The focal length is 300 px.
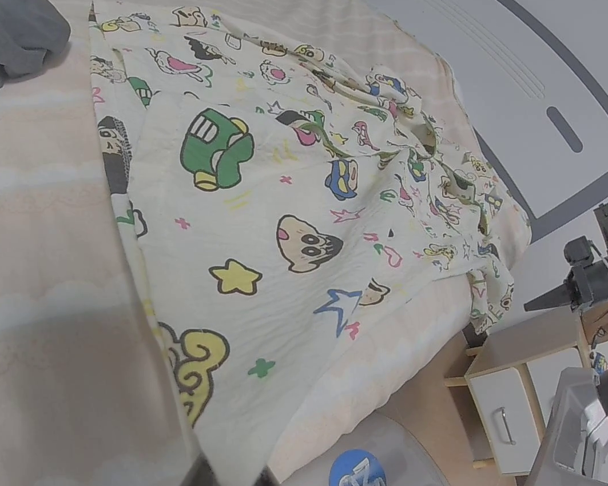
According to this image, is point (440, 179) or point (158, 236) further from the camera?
point (440, 179)

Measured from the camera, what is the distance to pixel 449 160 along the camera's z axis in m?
0.50

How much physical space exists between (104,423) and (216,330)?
2.37 inches

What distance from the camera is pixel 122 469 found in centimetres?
7.8

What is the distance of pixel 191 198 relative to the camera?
146 millimetres

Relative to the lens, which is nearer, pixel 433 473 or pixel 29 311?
pixel 29 311

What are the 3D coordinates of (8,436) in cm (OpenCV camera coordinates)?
(-10.4, 6.7, 5.7)

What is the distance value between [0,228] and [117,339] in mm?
81

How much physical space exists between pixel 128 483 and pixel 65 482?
0.03 metres

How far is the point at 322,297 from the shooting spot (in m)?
0.13

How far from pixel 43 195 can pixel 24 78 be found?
0.13 metres

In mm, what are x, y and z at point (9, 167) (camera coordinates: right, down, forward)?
(-152, -50, 109)

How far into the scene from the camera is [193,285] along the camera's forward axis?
0.373 ft

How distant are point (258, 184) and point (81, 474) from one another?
172 millimetres

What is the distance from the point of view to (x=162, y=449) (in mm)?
91

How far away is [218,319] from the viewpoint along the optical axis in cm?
10.5

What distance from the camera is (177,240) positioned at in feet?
0.41

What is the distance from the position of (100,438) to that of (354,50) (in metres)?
0.79

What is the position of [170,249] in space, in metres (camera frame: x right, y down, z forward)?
(-0.058, 0.001, 0.121)

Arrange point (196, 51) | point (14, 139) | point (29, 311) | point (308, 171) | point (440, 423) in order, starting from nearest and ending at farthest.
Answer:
1. point (29, 311)
2. point (14, 139)
3. point (308, 171)
4. point (196, 51)
5. point (440, 423)

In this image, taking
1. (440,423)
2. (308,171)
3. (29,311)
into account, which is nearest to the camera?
(29,311)

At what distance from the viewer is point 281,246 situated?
15.9 centimetres
